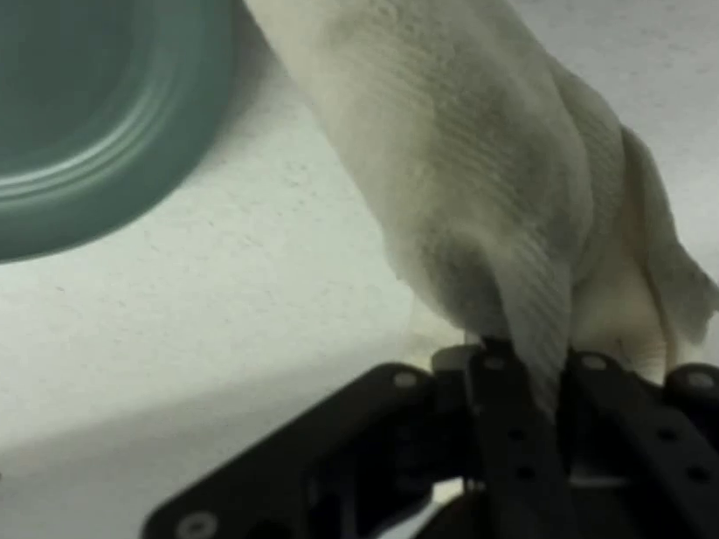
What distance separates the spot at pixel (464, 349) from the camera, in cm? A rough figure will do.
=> About 14 centimeters from the camera.
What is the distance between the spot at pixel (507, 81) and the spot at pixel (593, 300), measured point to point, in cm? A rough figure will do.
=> Estimated: 6 centimeters.
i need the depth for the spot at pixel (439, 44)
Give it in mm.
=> Roughly 140 millimeters.
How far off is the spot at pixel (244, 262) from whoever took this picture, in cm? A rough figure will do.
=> It's 38 centimeters away.
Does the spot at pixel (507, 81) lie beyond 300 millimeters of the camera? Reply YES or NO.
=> NO
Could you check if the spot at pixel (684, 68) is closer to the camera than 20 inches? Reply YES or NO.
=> YES
